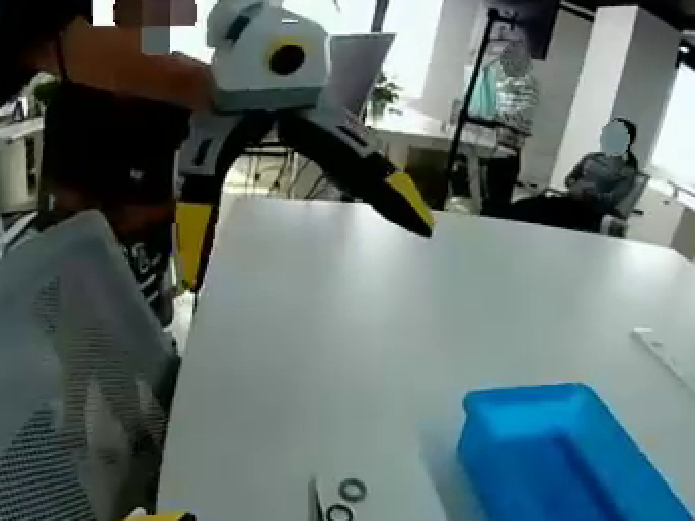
Q1. Pixel (458, 199) or pixel (381, 98), farther from camera? Reply in plain English.
A1. When pixel (458, 199) and pixel (381, 98) are compared by camera distance, the farther is pixel (381, 98).

Q2. Which is closest to the camera between pixel (590, 355) and pixel (388, 380)? Reply in plain English.
A2. Of pixel (590, 355) and pixel (388, 380), the one in front from the camera's view is pixel (388, 380).

Q3. Quick one: depth of pixel (566, 53)? Reply in plain English.
A3. From the viewpoint of this photo, pixel (566, 53) is 3.87 m away.

Q4. How much distance separates the camera from pixel (221, 380)? Reply in plain English.
A4. The camera is separated from pixel (221, 380) by 0.35 m.

Q5. Range to pixel (562, 193)? Reply in plain English.
A5. From the lens, pixel (562, 193) is about 2.34 m away.

Q6. Measure pixel (590, 355) to pixel (566, 53), straight line. Reply in plain English.
A6. The Euclidean distance from pixel (590, 355) to pixel (566, 53) measures 4.65 m.

Q7. Measure pixel (562, 193) to pixel (458, 199), straight line. Reply in plain English.
A7. Going straight from pixel (562, 193) to pixel (458, 199) covers 0.64 m.

Q8. Distance between pixel (221, 380) and pixel (381, 98) please
Reply in plain English.
A8. Straight-line distance, pixel (221, 380) to pixel (381, 98): 3.15 m.

